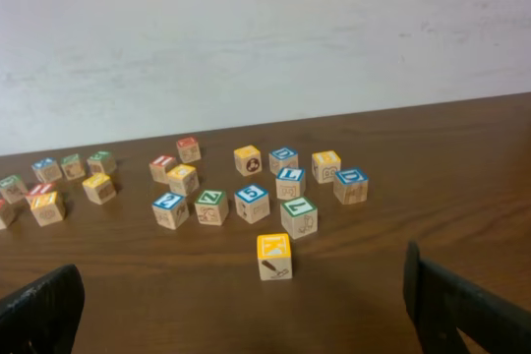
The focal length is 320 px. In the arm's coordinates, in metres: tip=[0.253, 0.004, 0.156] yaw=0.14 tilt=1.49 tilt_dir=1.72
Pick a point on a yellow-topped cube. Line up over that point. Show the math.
Yellow-topped cube: at (272, 244)
Spot straight below the gripper: below the image
Gap right in the image ≈ 0.014 m
Gap up in the image ≈ 0.163 m
Image right, in the arm's axes = (cos(yaw), sin(yaw)) = (cos(0.14), sin(0.14)) = (0.990, 0.140)
Image up, in the arm's axes = (-sin(yaw), cos(yaw)) = (-0.140, 0.990)
Move = gap right * image right + gap up * image up = 0.014 * (0.990, 0.140) + 0.163 * (-0.140, 0.990) = (-0.009, 0.163) m
New position = tip + move = (0.253, 0.004) + (-0.009, 0.163) = (0.244, 0.167) m
Distance to move = sqrt((-0.009)^2 + 0.163^2) = 0.163 m
Already lined up (within 0.02 m)? 0.163 >= 0.02, so no
